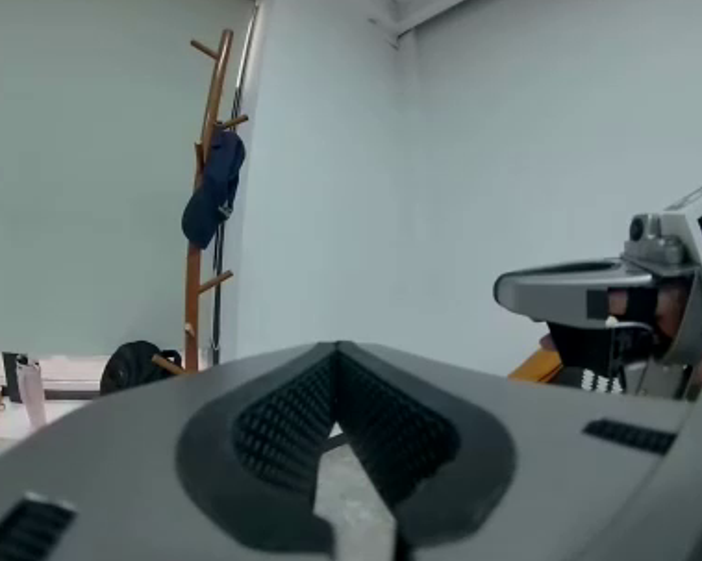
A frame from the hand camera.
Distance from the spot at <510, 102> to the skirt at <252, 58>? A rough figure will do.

skirt not visible

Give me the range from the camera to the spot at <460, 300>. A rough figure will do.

139 cm

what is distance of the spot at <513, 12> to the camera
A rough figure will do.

91 cm

